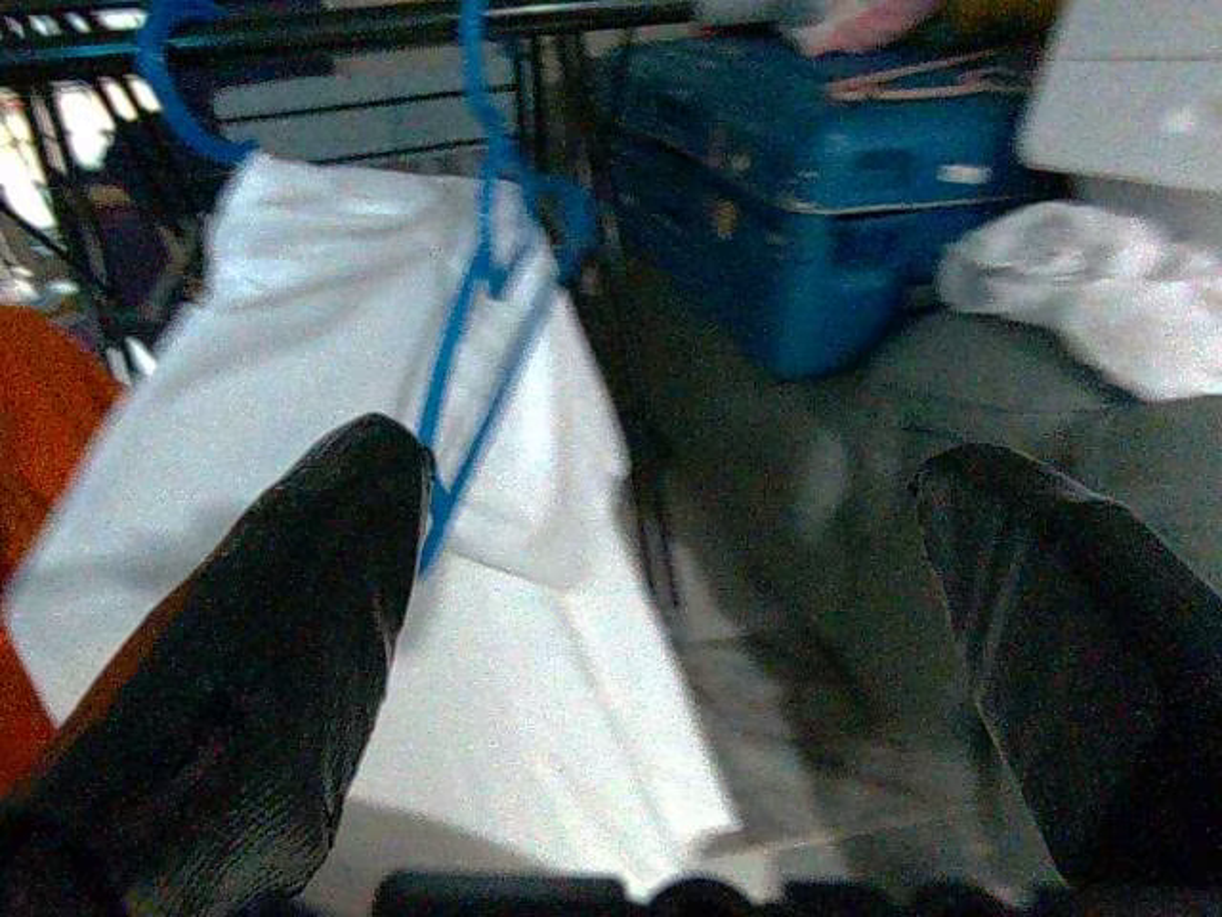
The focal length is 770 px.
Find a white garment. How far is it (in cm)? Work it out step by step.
Pixel: (1131, 297)
Endpoints: (1070, 351), (1133, 218)
Span in the image = sqrt((1133 - 1070)^2 + (351 - 218)^2) = 147 px
Physical span: about 10.4 cm
Distance = focal length * physical span / span in the image = 770 * 10.4 / 147 = 54.5 cm
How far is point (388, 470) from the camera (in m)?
0.089
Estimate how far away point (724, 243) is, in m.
0.832
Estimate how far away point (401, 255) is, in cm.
39.0
